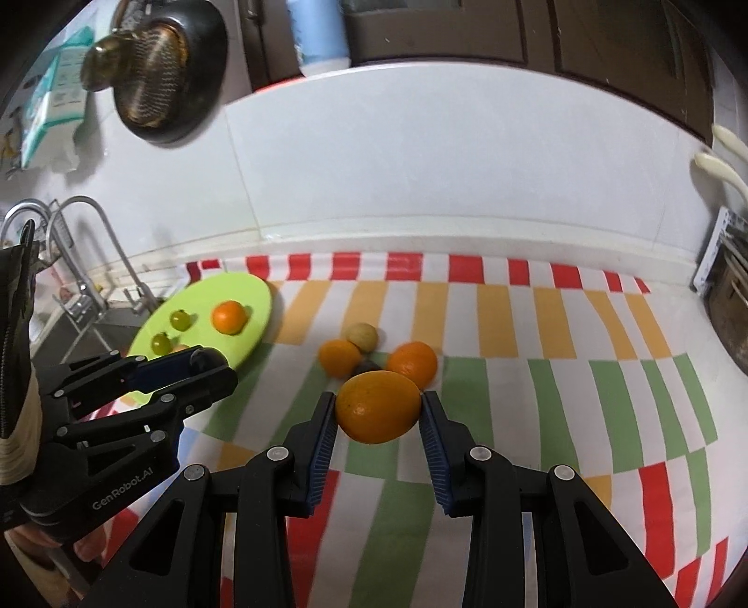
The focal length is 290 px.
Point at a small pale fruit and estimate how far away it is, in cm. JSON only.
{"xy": [362, 334], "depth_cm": 24.9}
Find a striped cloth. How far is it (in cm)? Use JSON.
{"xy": [562, 364], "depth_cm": 22.3}
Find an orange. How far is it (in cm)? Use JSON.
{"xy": [377, 406], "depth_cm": 10.4}
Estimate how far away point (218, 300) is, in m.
0.342
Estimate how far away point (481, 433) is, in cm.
19.3
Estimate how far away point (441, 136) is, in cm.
25.3
